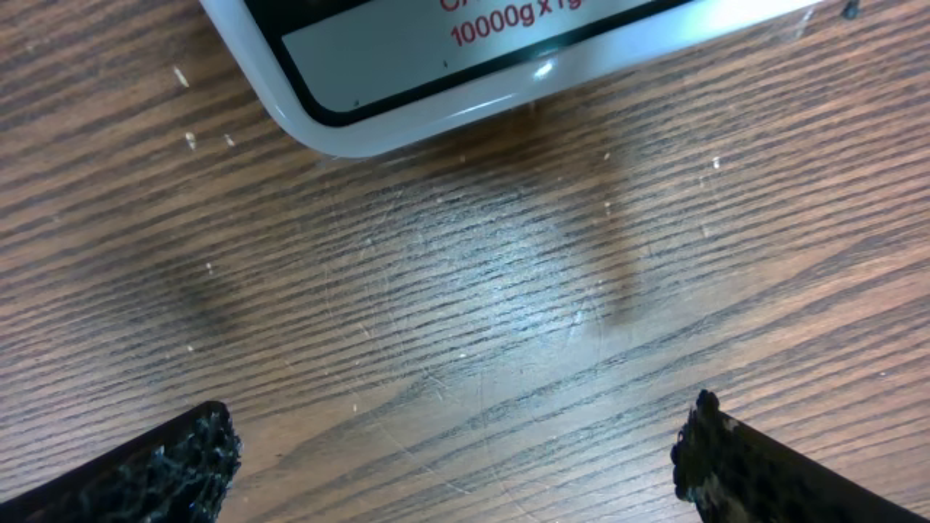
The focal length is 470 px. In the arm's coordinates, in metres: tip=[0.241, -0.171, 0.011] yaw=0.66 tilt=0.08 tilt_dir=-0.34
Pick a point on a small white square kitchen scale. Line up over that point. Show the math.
Small white square kitchen scale: at (375, 73)
Spot straight below the gripper: (458, 353)
Error right in the image ≈ -0.012 m
Error up in the image ≈ 0.066 m
Image right, in the arm's axes = (cos(yaw), sin(yaw)) = (cos(0.66), sin(0.66)) = (0.790, 0.613)
Image up, in the arm's axes = (-sin(yaw), cos(yaw)) = (-0.613, 0.790)
Move = error right × image right + error up × image up = -0.012 × (0.790, 0.613) + 0.066 × (-0.613, 0.790) = (-0.050, 0.045) m
Target = tip + move = (0.241, -0.171) + (-0.050, 0.045) = (0.191, -0.126) m
Distance to move = √((-0.050)² + 0.045²) = 0.067 m
Lined up to begin with (within 0.02 m)? 0.067 ≥ 0.02, so no
